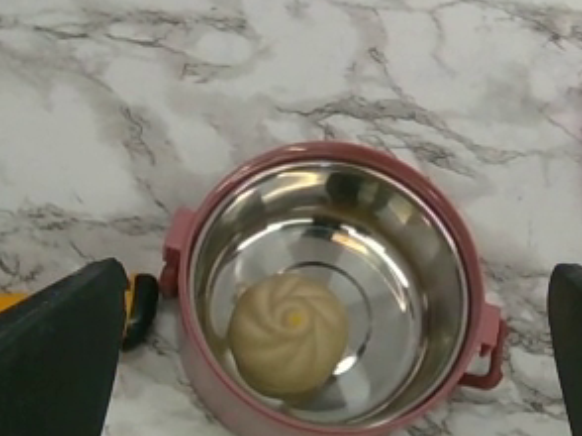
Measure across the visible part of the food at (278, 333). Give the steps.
Physical size: about 5.6 cm
Opposite edges: (233, 318), (342, 354)
Size in pixels = sqrt((342 - 233)^2 + (354 - 318)^2) = 115 px
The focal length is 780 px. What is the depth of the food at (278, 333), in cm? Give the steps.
Depth = focal length * physical size / size in pixels = 780 * 5.6 / 115 = 38.0 cm
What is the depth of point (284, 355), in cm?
36.7
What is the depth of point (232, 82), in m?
0.47
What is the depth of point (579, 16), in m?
0.57
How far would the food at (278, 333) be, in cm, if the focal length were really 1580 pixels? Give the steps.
Depth = focal length * physical size / size in pixels = 1580 * 5.6 / 115 = 76.9 cm
